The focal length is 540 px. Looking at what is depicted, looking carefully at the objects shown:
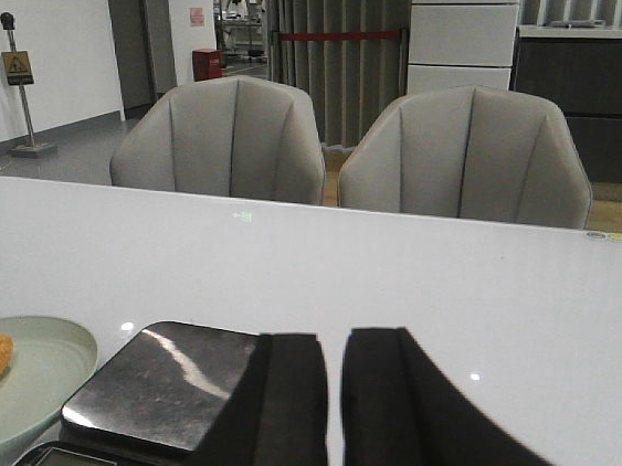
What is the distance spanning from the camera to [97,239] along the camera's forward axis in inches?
32.20

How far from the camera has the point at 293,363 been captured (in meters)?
0.10

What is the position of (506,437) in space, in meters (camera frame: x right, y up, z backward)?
(0.030, -0.031, -0.084)

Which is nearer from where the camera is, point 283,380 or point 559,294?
point 283,380

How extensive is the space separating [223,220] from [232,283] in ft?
0.73

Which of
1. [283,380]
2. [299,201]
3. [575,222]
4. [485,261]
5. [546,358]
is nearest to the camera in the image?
[283,380]

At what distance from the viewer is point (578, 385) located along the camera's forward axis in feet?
1.62

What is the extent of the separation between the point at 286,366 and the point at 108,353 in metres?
0.50

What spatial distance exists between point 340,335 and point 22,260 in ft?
1.53

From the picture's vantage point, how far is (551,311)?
0.61 metres

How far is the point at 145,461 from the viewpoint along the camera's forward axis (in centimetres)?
39.0

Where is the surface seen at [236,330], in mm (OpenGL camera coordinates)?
(-79, -104, -585)

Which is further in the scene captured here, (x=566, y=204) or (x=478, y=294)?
(x=566, y=204)

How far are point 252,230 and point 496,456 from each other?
774mm

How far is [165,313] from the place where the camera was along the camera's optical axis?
2.036 ft

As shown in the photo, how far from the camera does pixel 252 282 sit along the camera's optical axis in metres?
0.69

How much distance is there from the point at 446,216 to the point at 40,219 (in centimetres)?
78.0

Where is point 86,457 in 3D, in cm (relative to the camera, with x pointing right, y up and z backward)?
(-15.9, -15.9, -39.5)

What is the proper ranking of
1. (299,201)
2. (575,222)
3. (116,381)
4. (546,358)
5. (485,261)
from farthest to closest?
(299,201) > (575,222) > (485,261) > (546,358) > (116,381)

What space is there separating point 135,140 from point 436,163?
666 mm

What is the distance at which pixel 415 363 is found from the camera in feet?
0.35

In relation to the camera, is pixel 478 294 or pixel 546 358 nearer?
pixel 546 358

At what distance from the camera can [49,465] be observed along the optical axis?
38.9 centimetres
